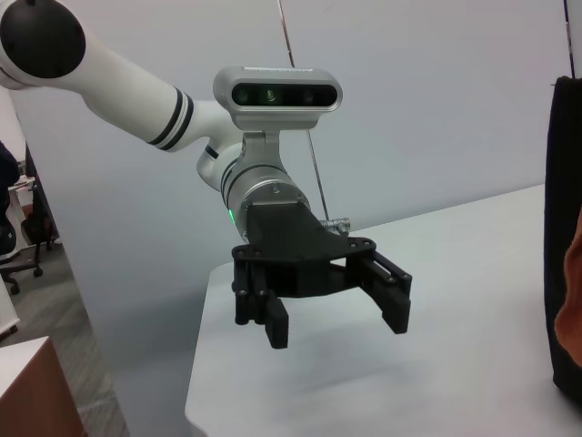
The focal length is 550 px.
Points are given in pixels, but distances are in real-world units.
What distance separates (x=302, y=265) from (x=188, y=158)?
518 mm

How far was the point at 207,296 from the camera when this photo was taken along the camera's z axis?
712 millimetres

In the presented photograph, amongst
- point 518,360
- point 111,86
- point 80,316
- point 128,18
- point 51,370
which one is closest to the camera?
point 518,360

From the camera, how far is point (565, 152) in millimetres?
345

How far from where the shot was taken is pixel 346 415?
0.40 metres

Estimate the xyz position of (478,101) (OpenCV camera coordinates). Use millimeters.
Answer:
(274, -179, 837)

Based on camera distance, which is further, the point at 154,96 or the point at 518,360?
the point at 154,96

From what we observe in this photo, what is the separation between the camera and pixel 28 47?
0.43 meters

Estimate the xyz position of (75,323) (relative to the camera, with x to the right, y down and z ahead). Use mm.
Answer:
(-930, 436, 2336)

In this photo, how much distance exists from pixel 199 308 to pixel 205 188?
0.19 m

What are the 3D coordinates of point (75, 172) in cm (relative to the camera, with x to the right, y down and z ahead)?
(-32.2, -6.9, 80.9)

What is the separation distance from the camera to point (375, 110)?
828mm

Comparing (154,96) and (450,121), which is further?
(450,121)

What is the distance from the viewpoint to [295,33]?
0.80m

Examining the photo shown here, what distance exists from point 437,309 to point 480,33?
0.48 m

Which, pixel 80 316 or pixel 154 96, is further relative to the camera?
pixel 80 316

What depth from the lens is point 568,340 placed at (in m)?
0.33

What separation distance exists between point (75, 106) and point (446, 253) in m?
0.55

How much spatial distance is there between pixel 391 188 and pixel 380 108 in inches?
4.86

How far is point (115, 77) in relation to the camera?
0.49m

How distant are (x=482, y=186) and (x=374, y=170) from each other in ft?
0.57

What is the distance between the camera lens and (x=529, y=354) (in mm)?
426

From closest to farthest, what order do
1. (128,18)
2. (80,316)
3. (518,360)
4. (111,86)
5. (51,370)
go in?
(518,360) < (111,86) < (128,18) < (51,370) < (80,316)
